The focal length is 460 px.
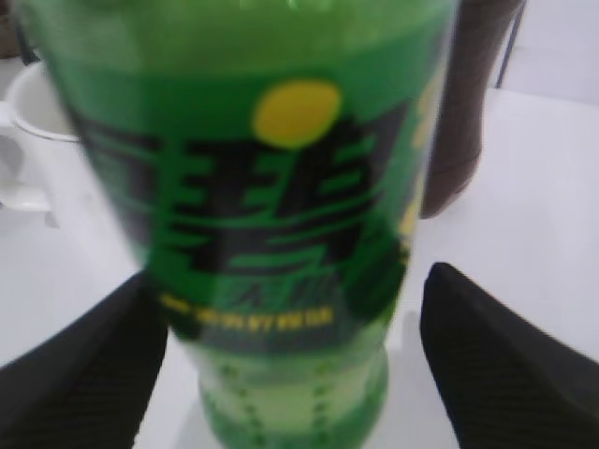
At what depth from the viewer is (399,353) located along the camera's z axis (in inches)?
6.07

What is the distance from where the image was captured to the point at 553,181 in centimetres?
20.5

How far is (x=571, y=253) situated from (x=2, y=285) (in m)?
0.222

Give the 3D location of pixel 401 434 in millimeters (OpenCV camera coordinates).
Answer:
(29, 67, 137)

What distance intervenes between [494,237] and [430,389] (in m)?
0.070

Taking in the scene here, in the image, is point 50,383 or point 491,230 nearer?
point 50,383

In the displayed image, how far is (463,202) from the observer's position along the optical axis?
0.200 m

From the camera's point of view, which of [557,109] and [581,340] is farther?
[557,109]

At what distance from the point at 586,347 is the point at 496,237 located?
0.050 meters

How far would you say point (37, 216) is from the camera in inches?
8.22

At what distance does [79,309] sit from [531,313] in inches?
6.45

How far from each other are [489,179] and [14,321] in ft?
0.667

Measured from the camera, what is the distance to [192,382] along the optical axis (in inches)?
6.00

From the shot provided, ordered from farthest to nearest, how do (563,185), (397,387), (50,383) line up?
1. (563,185)
2. (397,387)
3. (50,383)

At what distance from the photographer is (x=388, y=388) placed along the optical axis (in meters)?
0.146

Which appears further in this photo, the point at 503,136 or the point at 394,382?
the point at 503,136

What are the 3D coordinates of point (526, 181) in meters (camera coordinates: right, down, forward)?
(0.100, -0.012, 0.206)

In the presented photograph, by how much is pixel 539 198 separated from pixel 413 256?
0.211 feet

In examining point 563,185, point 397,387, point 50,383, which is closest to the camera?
point 50,383

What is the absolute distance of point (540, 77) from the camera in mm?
263

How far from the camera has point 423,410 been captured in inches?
5.57

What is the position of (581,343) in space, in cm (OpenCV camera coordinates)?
(9.2, 4.5, 15.2)

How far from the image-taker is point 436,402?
14.3 cm
